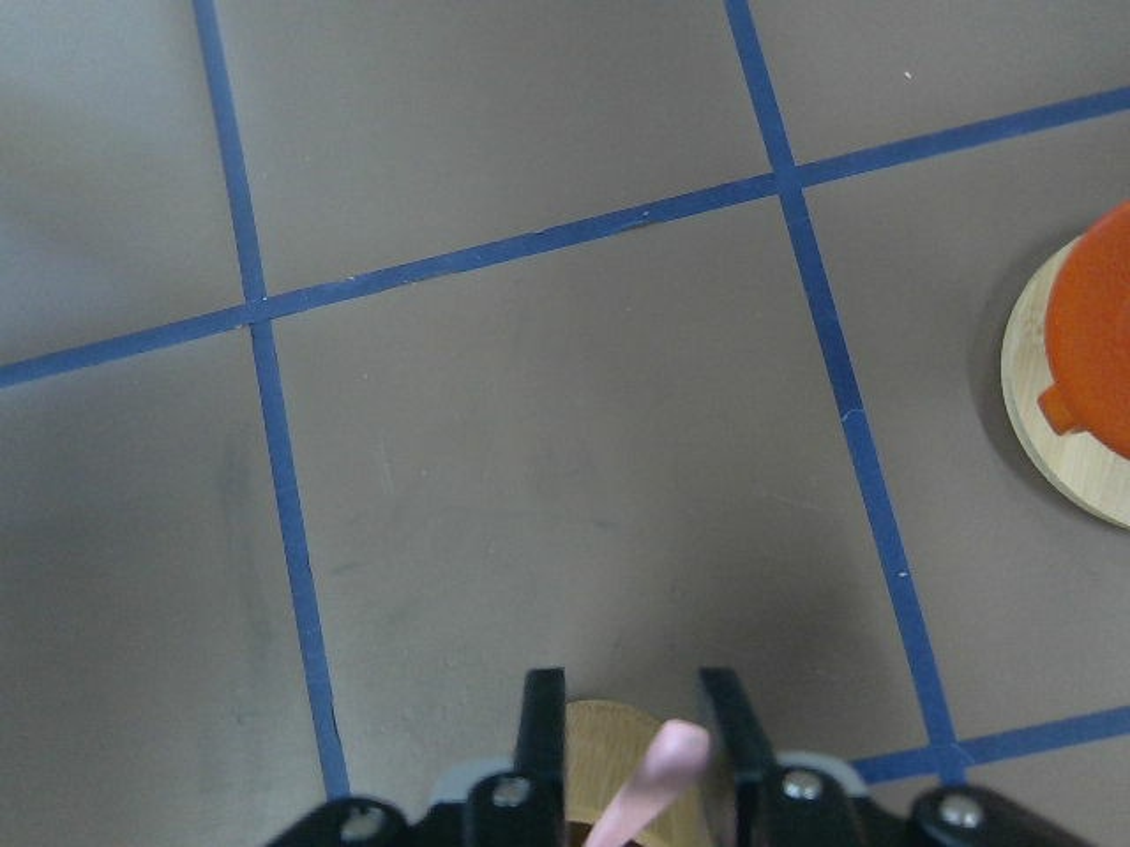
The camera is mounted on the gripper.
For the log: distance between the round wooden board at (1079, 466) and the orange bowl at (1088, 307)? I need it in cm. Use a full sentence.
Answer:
As the crow flies, the round wooden board at (1079, 466) to the orange bowl at (1088, 307) is 13.7 centimeters.
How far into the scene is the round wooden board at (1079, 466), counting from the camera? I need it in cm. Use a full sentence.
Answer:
The round wooden board at (1079, 466) has a depth from the camera of 30.6 centimeters.
